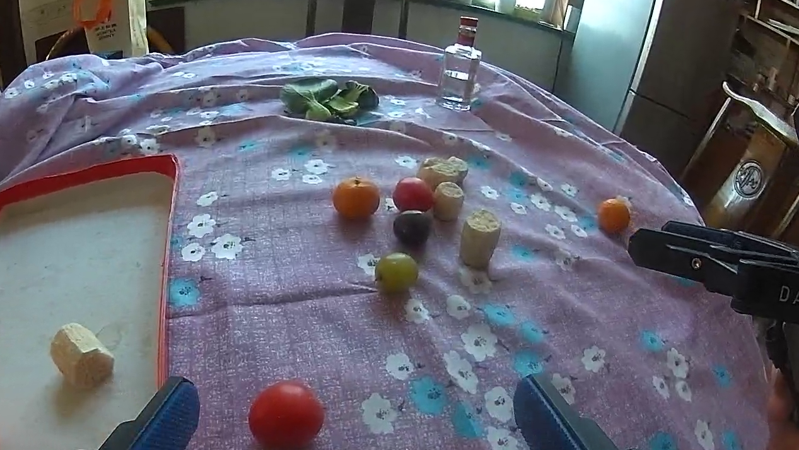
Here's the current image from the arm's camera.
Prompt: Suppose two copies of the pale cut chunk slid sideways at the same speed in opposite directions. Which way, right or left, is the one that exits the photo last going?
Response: Right.

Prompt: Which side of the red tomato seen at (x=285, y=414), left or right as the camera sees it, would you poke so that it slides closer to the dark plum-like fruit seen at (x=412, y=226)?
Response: Left.

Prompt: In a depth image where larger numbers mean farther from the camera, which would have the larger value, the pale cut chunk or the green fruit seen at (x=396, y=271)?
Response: The green fruit.

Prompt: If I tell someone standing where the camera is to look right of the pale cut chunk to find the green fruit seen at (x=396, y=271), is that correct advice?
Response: Yes.

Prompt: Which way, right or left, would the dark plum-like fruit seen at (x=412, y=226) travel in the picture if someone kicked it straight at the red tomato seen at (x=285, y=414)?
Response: Left.

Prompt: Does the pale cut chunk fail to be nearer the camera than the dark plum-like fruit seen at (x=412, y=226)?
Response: No.

